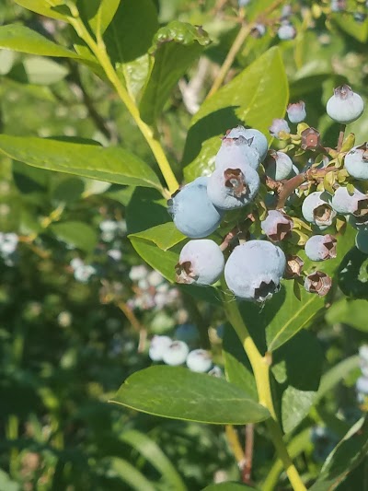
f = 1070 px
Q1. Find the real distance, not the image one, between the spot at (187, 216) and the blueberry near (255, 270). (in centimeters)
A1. About 2.1cm apart.

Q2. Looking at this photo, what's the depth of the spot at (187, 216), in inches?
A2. That's 10.1in.

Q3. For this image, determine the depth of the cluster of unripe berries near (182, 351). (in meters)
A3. Around 0.403m.

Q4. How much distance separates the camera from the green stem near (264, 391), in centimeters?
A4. It's roughly 32.2cm from the lens.

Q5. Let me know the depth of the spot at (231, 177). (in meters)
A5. About 0.249m.

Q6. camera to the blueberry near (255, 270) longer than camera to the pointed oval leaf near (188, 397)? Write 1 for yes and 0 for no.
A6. 0

